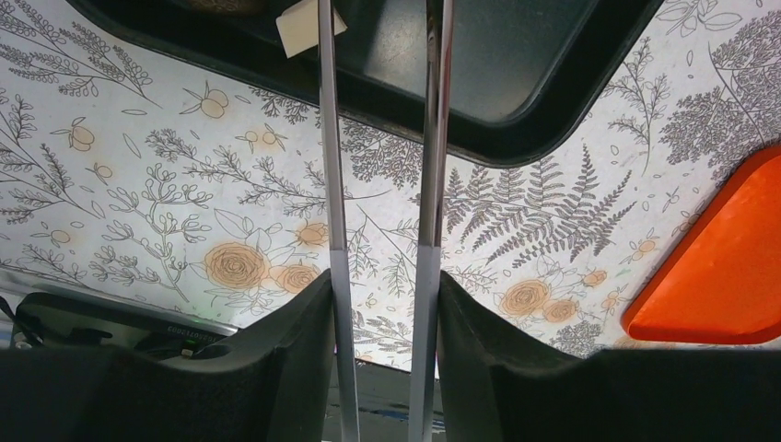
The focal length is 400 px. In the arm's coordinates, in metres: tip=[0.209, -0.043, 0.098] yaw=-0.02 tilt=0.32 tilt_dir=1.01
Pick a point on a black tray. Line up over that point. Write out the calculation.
Black tray: at (541, 50)
Spot straight below the gripper: (361, 165)
Error right in the picture ≈ 0.095 m
Error up in the picture ≈ 0.060 m
Picture right, in the arm's axes = (cos(yaw), sin(yaw)) = (cos(-0.02), sin(-0.02)) = (1.000, -0.020)
Picture up, in the arm's axes = (-sin(yaw), cos(yaw)) = (0.020, 1.000)
Move = error right * picture right + error up * picture up = 0.095 * (1.000, -0.020) + 0.060 * (0.020, 1.000) = (0.096, 0.058) m
Target = tip + move = (0.209, -0.043) + (0.096, 0.058) = (0.305, 0.015) m
Distance to move = sqrt(0.096^2 + 0.058^2) = 0.112 m
Lined up to begin with (within 0.02 m)? 0.112 >= 0.02, so no
